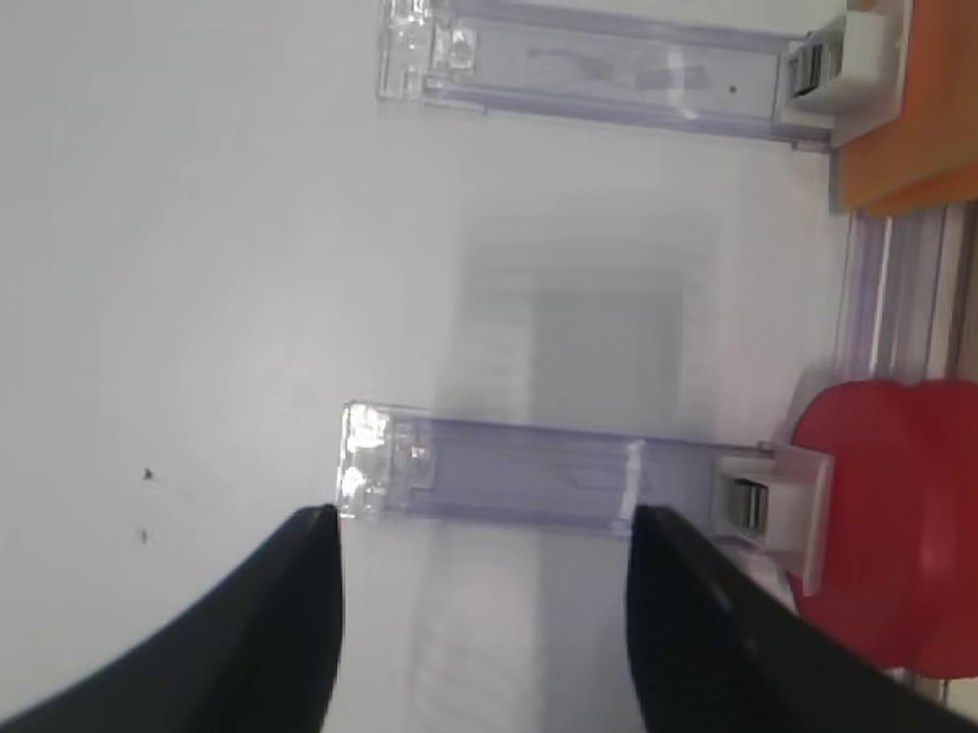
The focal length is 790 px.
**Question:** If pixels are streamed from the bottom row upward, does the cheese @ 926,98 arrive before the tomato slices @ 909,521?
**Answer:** No.

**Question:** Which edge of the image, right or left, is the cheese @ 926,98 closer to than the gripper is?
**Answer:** Right.

